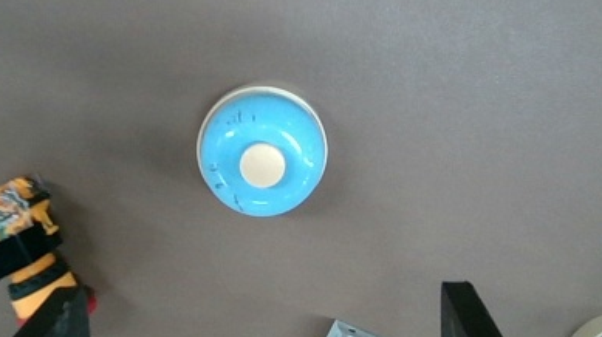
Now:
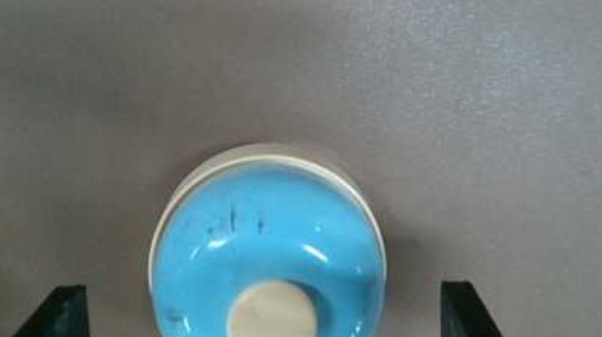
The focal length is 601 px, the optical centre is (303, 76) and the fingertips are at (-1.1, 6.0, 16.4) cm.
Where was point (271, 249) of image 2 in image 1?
[260, 129]
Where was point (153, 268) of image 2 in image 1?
[200, 148]
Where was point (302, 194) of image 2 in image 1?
[276, 104]
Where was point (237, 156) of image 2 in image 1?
[240, 89]
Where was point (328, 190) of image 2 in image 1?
[290, 102]
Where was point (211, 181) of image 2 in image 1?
[227, 103]
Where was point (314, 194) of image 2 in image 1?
[282, 104]
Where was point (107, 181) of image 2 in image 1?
[169, 110]
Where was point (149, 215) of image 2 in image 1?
[195, 126]
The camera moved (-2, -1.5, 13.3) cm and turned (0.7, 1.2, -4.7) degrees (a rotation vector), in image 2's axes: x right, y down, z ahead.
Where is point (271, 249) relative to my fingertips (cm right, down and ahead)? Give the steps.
Same point in image 1: (260, 129)
Lens distortion: small
With the camera's turn undone = (260, 129) rotated by (-0.7, -1.2, 4.7) degrees = (243, 132)
Parallax in y = 132 - 249 = -117 px
Pixels from centre = 132 - 76 = 56 px
Depth = (focal length * move down - pixels from centre * move ahead) / parallax = (601 * (-1.5) - 56 * 13.3) / (-117) = (-901.5 - 744.8) / (-117) = -1646.3 / (-117) = 14.1 cm
Right of the camera = (x - centre x) * depth / focal length = (271 - 303) * 14.1 / 601 = -0.8 cm
Down from the camera = (y - centre y) * depth / focal length = (249 - 76) * 14.1 / 601 = 4.1 cm
From the fingertips = (right, down, depth) - fingertips = (-0.8, 4.1, 14.1) - (-1.1, 6.0, 16.4) = (0.3, -1.9, -2.3) cm
Between the fingers? no
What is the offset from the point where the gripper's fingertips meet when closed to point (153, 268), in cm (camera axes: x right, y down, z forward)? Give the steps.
Same point in image 1: (200, 148)
Lens distortion: small
With the camera's turn undone = (200, 148) rotated by (-0.7, -1.2, 4.7) degrees = (181, 146)
Parallax in y = 146 - 268 = -122 px
Pixels from centre = 146 - 76 = 70 px
Depth = (focal length * move down - pixels from centre * move ahead) / parallax = (601 * (-1.5) - 70 * 13.3) / (-122) = (-901.5 - 931) / (-122) = -1832.5 / (-122) = 15.0 cm
Right of the camera = (x - centre x) * depth / focal length = (153 - 303) * 15.0 / 601 = -3.7 cm
Down from the camera = (y - centre y) * depth / focal length = (268 - 76) * 15.0 / 601 = 4.8 cm
From the fingertips = (right, down, depth) - fingertips = (-3.7, 4.8, 15.0) - (-1.1, 6.0, 16.4) = (-2.6, -1.2, -1.4) cm
Between the fingers? maybe
